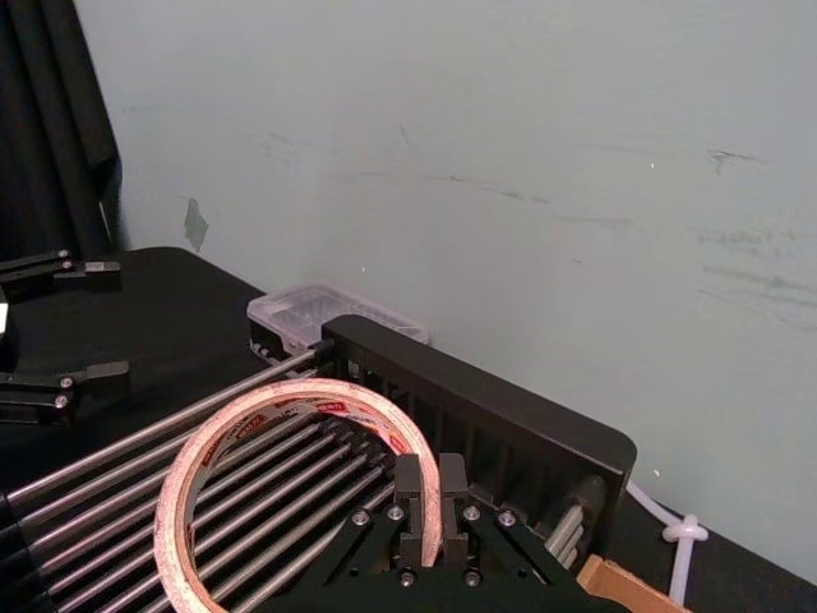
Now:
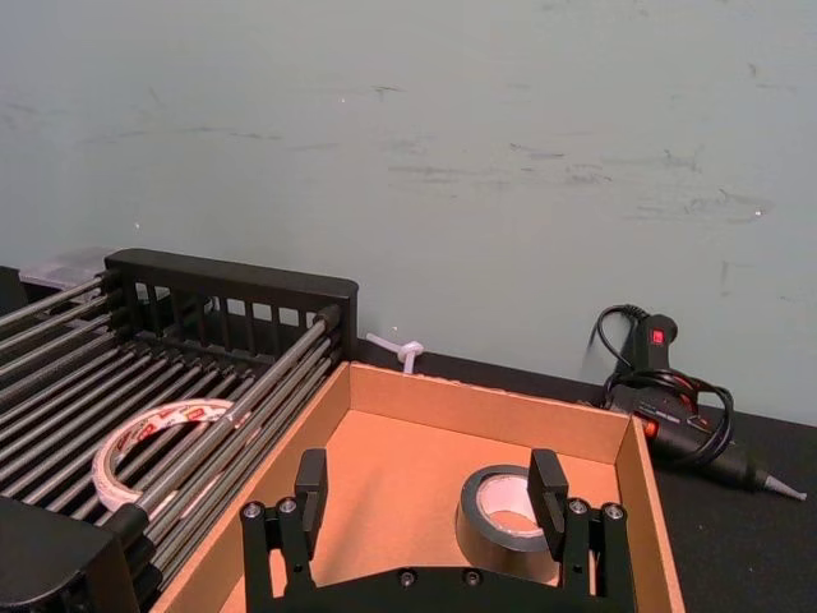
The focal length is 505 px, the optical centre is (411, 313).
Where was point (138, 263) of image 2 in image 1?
[356, 342]
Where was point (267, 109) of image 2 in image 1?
[537, 165]
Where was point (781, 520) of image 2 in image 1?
out of view
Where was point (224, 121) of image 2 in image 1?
[478, 174]
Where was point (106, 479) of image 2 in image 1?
out of view
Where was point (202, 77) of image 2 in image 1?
[462, 119]
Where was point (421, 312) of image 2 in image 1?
[707, 469]
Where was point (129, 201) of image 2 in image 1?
[359, 244]
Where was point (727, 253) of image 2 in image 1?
out of view
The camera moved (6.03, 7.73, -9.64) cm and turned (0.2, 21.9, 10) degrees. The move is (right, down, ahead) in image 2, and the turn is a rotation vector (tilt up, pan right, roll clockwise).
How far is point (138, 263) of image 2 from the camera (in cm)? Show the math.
Same point in image 1: (356, 342)
Lens distortion: small
With the camera's turn undone = (356, 342) rotated by (-0.2, -21.9, -10) degrees = (150, 376)
Parallax in y = 376 - 263 = 113 px
Pixels from centre = 376 - 313 = 63 px
Depth = (focal length * move down - pixels from centre * move ahead) / parallax = (505 * 7.73 - 63 * (-9.64)) / 113 = (3903.65 - (-607.32)) / 113 = 4510.97 / 113 = 39.9 cm
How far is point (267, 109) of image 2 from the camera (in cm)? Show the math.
Same point in image 1: (537, 165)
Lens distortion: small
With the camera's turn undone = (537, 165) rotated by (-0.2, -21.9, -10) degrees = (315, 166)
Parallax in y = 166 - 109 = 57 px
Pixels from centre = 166 - 313 = -147 px
Depth = (focal length * move down - pixels from centre * move ahead) / parallax = (505 * 7.73 - (-147) * (-9.64)) / 57 = (3903.65 - 1417.08) / 57 = 2486.57 / 57 = 43.6 cm
